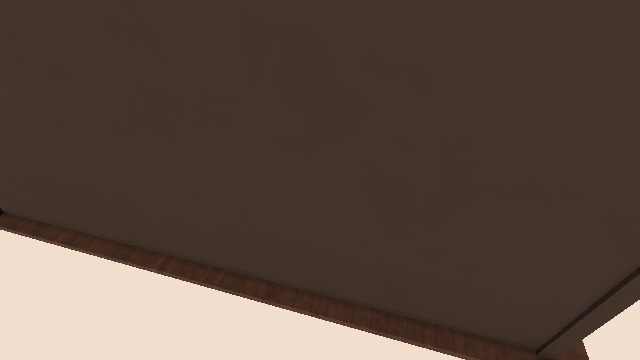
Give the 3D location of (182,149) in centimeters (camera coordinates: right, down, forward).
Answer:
(-59.9, -13.3, 128.8)

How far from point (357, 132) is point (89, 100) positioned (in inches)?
45.11

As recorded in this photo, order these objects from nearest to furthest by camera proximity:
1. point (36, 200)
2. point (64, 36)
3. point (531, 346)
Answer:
point (64, 36), point (531, 346), point (36, 200)

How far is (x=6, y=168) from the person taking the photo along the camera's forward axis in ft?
6.131

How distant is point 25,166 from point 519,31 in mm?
2509

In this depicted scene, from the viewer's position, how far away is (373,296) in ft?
5.372

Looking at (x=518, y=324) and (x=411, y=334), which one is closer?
(x=518, y=324)

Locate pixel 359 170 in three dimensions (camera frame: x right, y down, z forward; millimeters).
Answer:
(146, -35, 1090)

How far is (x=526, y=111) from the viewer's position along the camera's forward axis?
2.623 ft

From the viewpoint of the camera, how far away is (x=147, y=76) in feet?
3.549

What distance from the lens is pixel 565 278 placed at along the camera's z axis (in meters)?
1.153

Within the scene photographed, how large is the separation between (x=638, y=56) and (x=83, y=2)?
153.9cm

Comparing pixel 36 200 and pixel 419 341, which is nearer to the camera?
pixel 419 341

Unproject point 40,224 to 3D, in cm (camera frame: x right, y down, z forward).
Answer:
(-214.7, 34.2, 226.9)

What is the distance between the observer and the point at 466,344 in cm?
156.9

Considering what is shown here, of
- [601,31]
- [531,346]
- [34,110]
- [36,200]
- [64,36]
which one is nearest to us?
[601,31]

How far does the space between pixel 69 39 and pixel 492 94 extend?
1.428 metres

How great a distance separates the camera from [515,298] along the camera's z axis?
4.309 feet

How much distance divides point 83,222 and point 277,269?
4.818 feet

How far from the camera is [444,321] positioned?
1.601 meters

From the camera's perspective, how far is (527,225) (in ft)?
3.415

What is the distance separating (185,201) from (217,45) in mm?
903

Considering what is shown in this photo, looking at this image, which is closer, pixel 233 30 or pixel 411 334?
pixel 233 30
